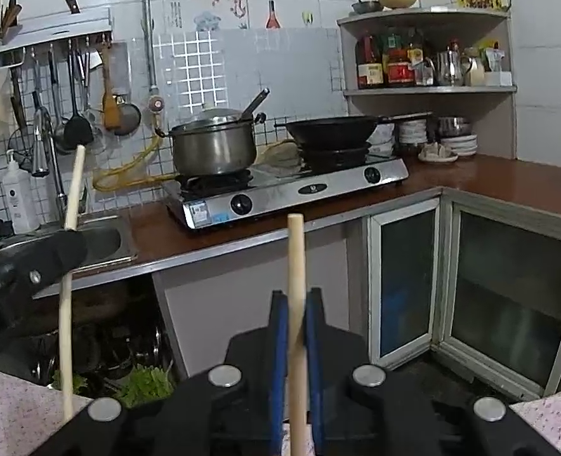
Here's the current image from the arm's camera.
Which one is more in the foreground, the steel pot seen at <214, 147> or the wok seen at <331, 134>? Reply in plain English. From the camera's viewpoint, the closer of the steel pot seen at <214, 147> and the wok seen at <331, 134> is the steel pot.
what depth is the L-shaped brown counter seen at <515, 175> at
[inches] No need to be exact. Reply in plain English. Measured from the camera, the L-shaped brown counter seen at <515, 175> is 48 inches away.
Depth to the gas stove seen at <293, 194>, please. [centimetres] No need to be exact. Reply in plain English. The gas stove seen at <293, 194> lies at roughly 104 centimetres from the camera.
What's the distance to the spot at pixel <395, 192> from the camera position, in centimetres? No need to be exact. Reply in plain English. From the viewpoint of this photo, the spot at pixel <395, 192> is 116 centimetres away.
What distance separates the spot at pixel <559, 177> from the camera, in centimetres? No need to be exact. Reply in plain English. The spot at pixel <559, 177> is at a depth of 112 centimetres.
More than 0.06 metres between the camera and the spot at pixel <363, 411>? yes
